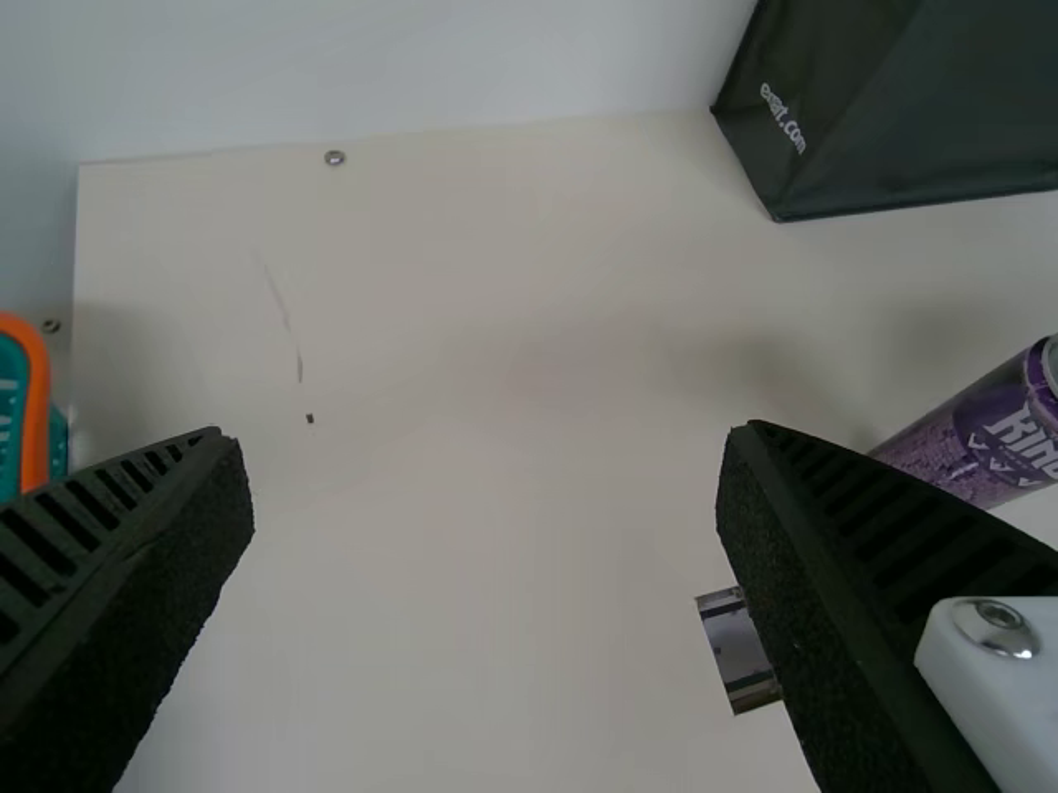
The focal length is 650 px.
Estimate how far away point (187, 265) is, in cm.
41.0
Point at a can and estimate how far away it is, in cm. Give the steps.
Position in the image: (991, 432)
Edges: (962, 392), (1027, 492)
Size in pixels = √((1027 - 962)² + (492 - 392)²) = 119 px
Real size ≈ 5.2 cm
Distance from the camera = focal length · real size / size in pixels = 650 · 5.2 / 119 = 28.4 cm
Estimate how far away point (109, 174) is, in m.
0.44
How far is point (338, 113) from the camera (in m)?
0.46
